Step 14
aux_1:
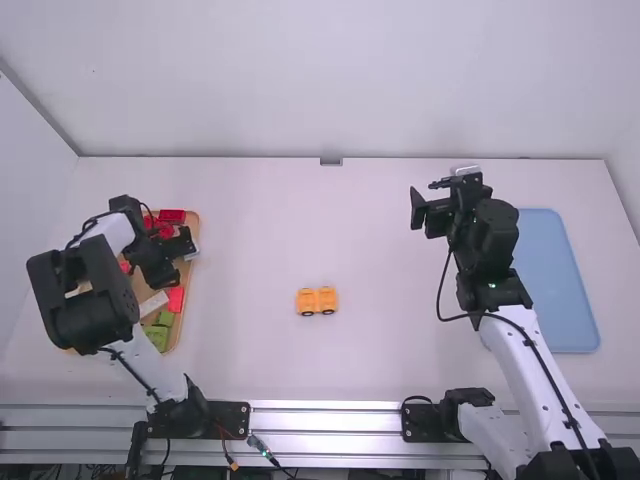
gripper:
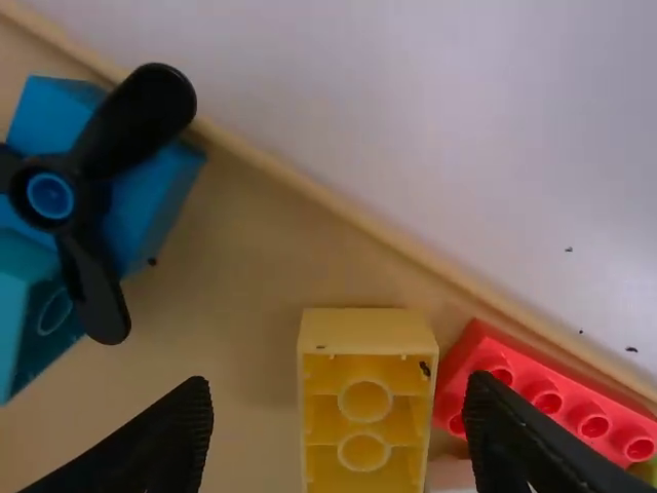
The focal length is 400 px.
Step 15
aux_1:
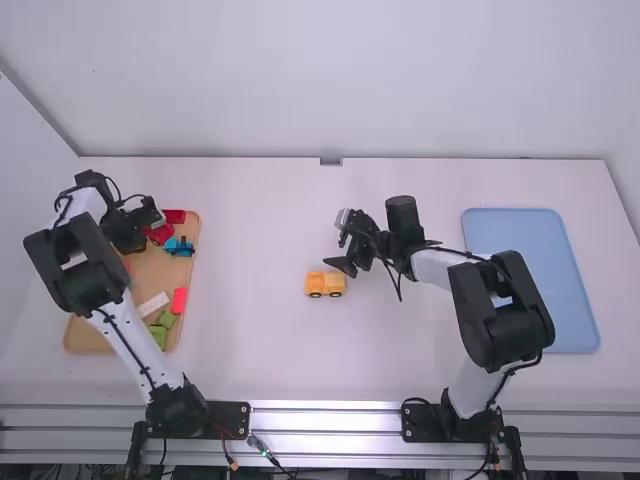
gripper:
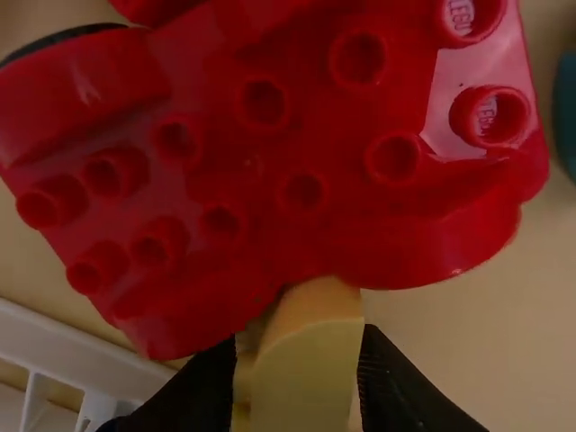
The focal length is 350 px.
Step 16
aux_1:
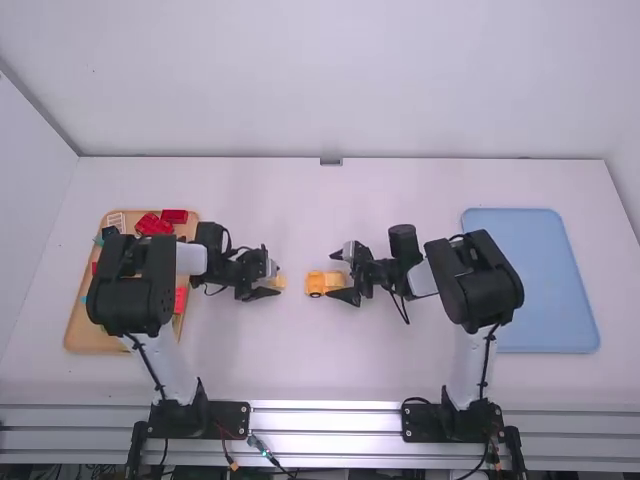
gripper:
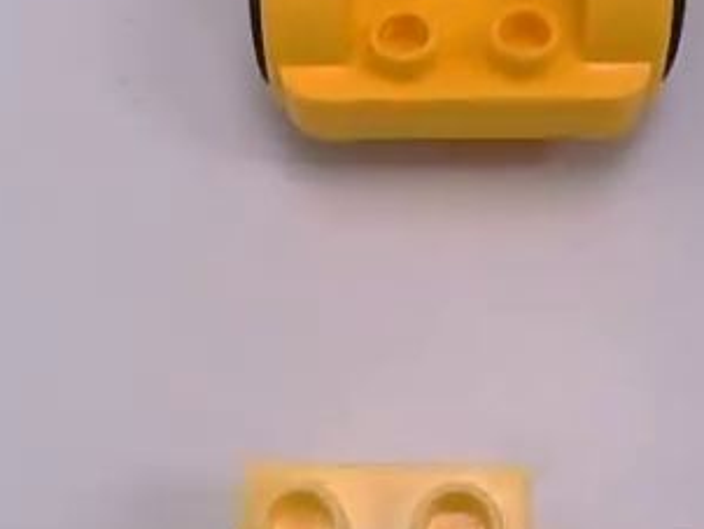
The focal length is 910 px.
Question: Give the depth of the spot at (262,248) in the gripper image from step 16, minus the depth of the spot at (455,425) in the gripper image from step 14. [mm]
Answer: 21

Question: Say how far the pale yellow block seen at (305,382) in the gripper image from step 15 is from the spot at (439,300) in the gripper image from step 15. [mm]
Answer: 47

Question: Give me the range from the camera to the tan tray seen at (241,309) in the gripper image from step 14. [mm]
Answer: 115

